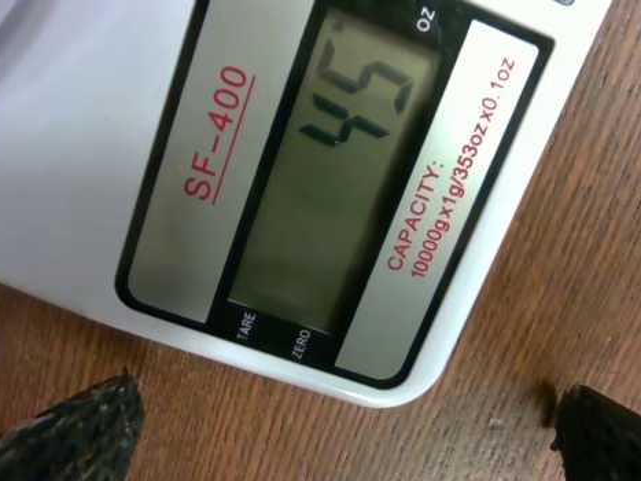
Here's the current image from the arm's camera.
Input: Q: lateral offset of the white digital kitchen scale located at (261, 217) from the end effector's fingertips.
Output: 1.6 centimeters left.
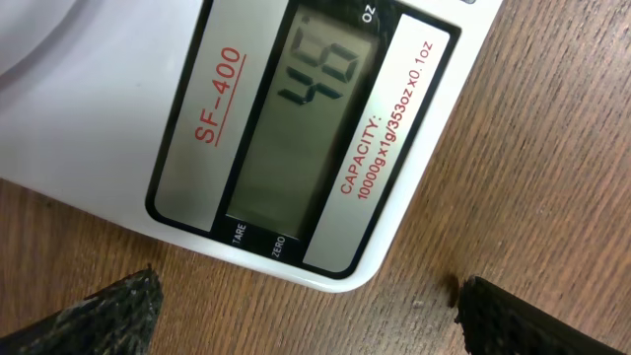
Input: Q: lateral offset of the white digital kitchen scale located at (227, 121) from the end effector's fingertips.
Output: 2.0 centimeters left.
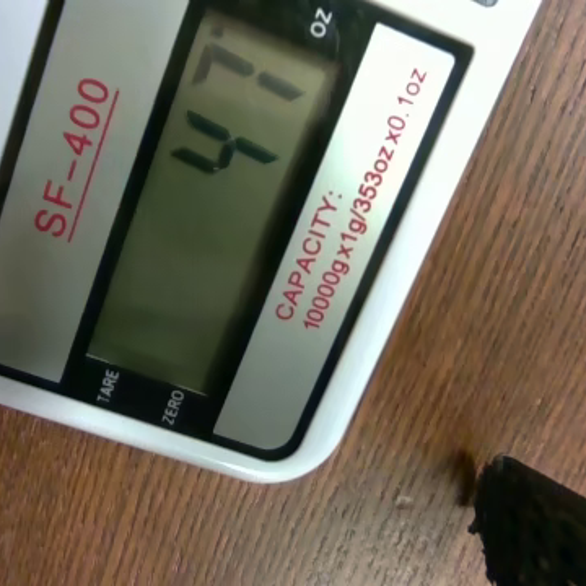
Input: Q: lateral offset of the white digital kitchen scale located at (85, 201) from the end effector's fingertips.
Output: 2.1 centimeters left.
